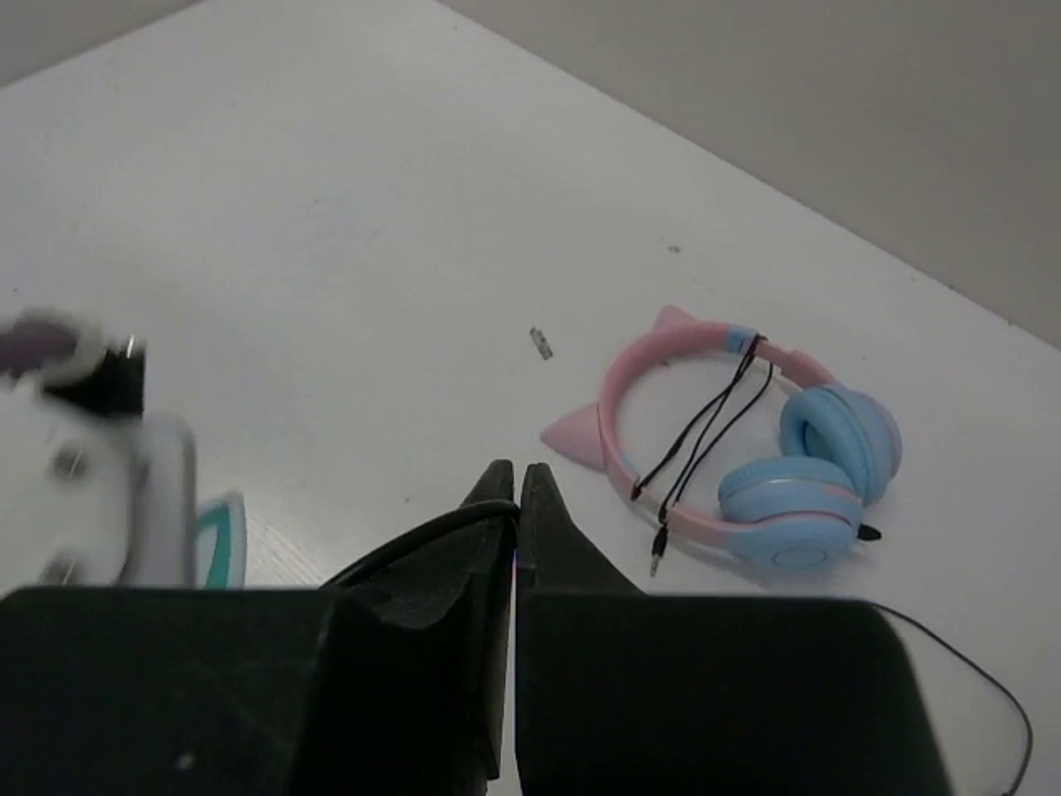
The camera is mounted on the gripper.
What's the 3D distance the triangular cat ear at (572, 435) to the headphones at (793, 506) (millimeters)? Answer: Approx. 153 millimetres
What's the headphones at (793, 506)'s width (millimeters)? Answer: Approx. 196 millimetres
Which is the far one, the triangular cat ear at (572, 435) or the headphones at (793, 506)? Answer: The triangular cat ear
